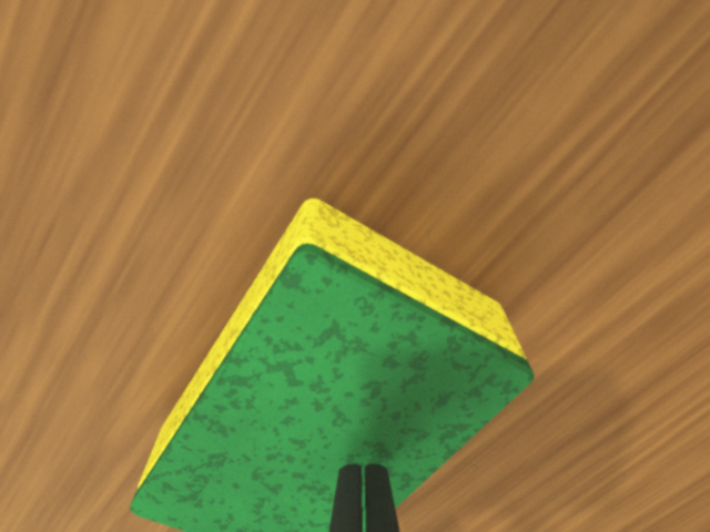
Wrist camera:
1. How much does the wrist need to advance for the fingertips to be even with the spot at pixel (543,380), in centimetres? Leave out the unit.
3.9
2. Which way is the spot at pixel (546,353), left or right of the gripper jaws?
right
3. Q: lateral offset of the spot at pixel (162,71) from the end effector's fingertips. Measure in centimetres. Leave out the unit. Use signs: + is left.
4.8
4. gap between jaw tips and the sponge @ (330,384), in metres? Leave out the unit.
0.030
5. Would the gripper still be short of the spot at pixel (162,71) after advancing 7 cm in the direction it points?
no
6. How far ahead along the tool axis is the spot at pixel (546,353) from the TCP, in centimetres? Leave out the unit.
3.9
